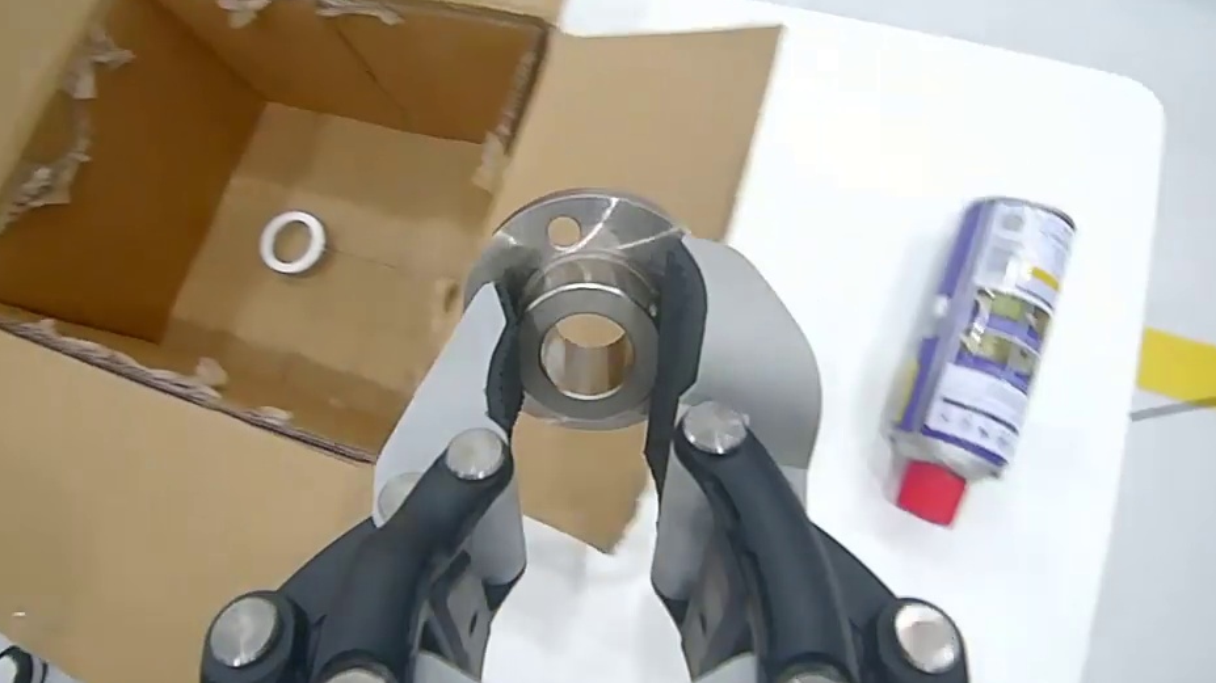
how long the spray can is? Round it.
20 centimeters
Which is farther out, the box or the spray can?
The spray can
